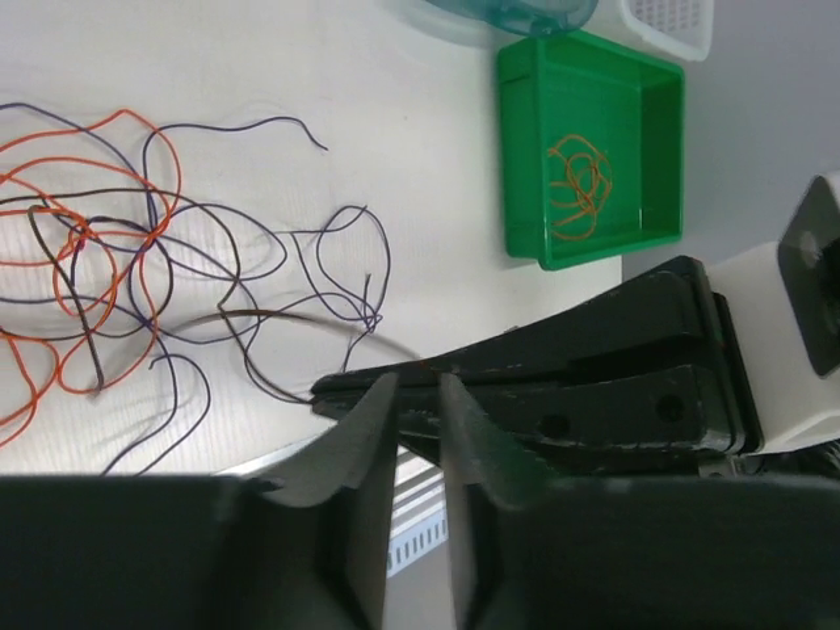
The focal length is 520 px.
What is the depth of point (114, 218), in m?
0.311
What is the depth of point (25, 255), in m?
0.283
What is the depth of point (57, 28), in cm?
28.5
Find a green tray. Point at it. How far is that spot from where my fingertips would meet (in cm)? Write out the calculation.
Where the fingertips would meet: at (417, 382), depth: about 14.9 cm
Green tray: at (579, 84), depth: about 64.9 cm
Forward = object depth - fingertip depth = 64.9 - 14.9 = 50.0 cm
Right of the fingertips: about 20.0 cm
Down from the fingertips: about -32.0 cm
Total distance = sqrt(forward^2 + right^2 + down^2) = sqrt(50.0^2 + 20.0^2 + (-32.0)^2) = 62.6 cm
